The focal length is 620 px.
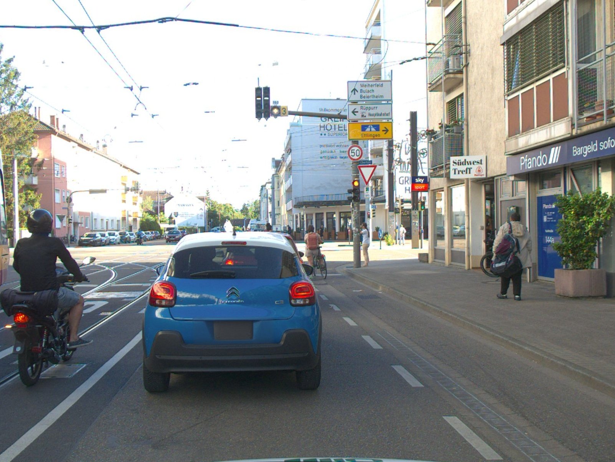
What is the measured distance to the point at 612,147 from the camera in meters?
10.8

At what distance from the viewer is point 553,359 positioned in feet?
22.9

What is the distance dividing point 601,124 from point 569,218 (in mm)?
1734

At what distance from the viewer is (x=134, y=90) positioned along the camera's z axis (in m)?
18.0

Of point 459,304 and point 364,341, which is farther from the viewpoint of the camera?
point 459,304

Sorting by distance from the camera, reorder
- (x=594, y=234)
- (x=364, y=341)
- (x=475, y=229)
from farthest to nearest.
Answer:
(x=475, y=229), (x=594, y=234), (x=364, y=341)

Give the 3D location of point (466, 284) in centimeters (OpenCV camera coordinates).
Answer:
(377, 120, 1478)

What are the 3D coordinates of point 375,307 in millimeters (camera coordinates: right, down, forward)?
(1367, 1457, 12458)

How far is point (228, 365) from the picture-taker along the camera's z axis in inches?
214

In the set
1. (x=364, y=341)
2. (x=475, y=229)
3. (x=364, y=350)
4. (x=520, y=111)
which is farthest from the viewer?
(x=475, y=229)

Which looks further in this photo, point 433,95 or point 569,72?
point 433,95

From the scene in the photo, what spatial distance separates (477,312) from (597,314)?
6.01ft

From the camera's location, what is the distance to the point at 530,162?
13885mm

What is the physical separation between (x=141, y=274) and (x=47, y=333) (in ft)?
49.1

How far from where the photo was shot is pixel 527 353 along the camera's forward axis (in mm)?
7586

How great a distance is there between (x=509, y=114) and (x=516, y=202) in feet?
7.89

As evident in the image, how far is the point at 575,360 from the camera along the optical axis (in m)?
6.72

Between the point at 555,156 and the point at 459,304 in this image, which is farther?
the point at 555,156

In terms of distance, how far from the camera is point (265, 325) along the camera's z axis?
5472mm

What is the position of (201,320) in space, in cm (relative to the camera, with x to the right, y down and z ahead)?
(-94, 75, 548)

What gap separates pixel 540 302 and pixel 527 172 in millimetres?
4645

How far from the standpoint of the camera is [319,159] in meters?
74.1

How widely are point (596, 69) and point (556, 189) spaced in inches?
133
